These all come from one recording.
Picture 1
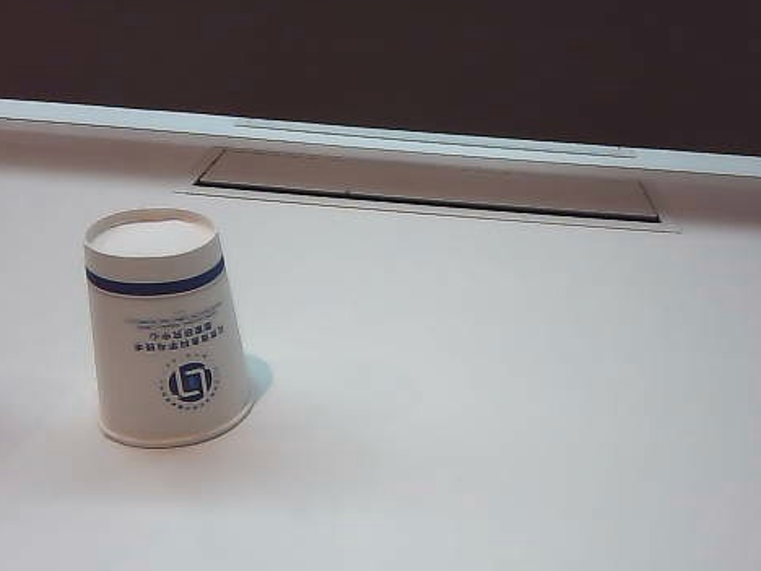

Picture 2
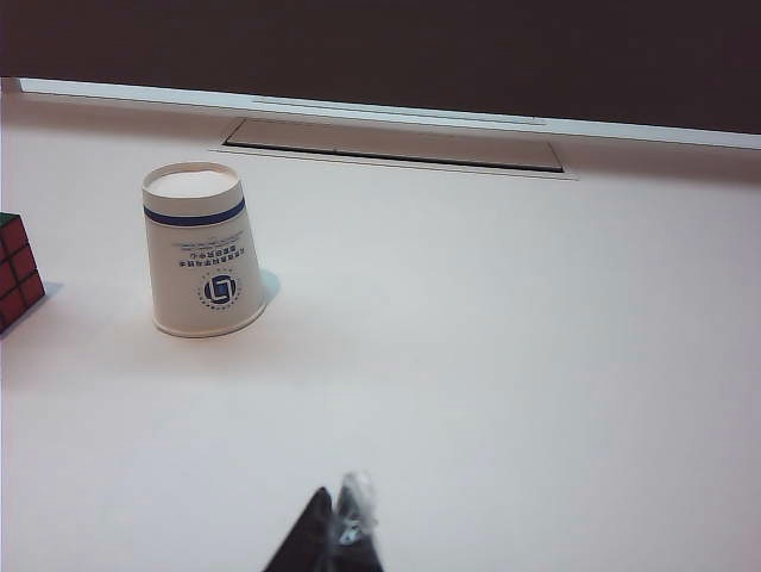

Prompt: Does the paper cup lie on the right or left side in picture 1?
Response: Left.

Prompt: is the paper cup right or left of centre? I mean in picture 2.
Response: Left.

